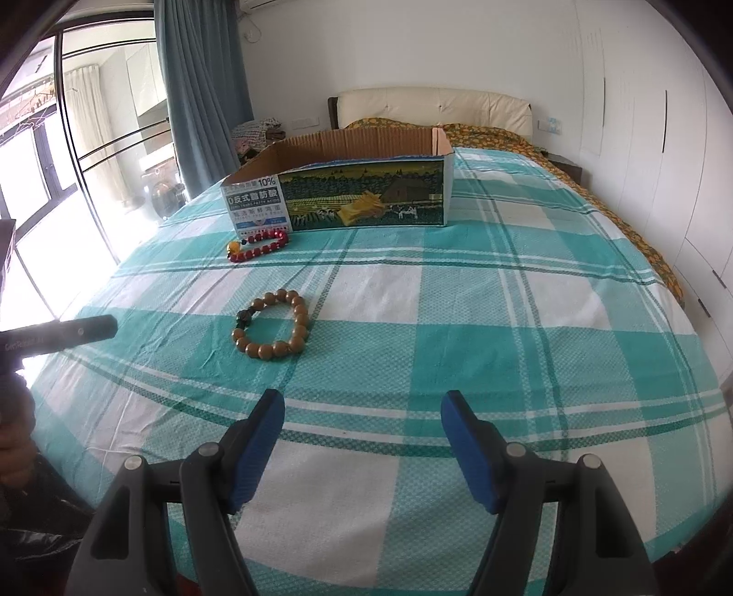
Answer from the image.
### What's the camera's distance to the surface at (359, 466)? (Unit: metres) No need to be exact.
0.13 meters

### Compute the norm of the vector from the surface at (177, 515) to the surface at (393, 173). (Unit: metres) No need to be exact.
0.34 meters

### Range to the surface at (451, 237)? (Unit: metres) No need to be exact.
0.29 meters

### Of the two, the surface at (393, 173) and the surface at (301, 85), which one is farther back?
the surface at (301, 85)

### What distance is the surface at (340, 421) from the camera at? (Unit: metres) No need to be exact.
0.15 meters

### For this image, determine the depth of the surface at (474, 214). (Unit: metres) No need to be exact.
0.32 meters

### Does the surface at (177, 515) sit beyond the 0.047 meters mark from the camera?
yes

